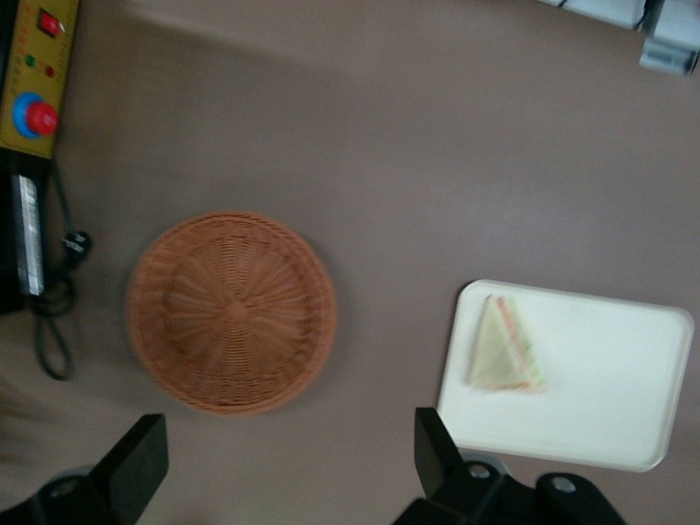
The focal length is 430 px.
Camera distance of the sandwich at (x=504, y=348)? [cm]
Depth: 66.4 cm.
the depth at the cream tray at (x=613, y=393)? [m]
That's 0.674 m.
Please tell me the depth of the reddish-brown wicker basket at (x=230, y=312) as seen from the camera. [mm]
The depth is 645 mm.
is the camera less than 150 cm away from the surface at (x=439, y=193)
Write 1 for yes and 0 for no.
1
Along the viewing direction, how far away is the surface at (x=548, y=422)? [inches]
It's roughly 26.6 in from the lens.
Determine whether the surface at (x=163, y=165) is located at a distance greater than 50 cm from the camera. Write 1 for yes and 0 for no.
1
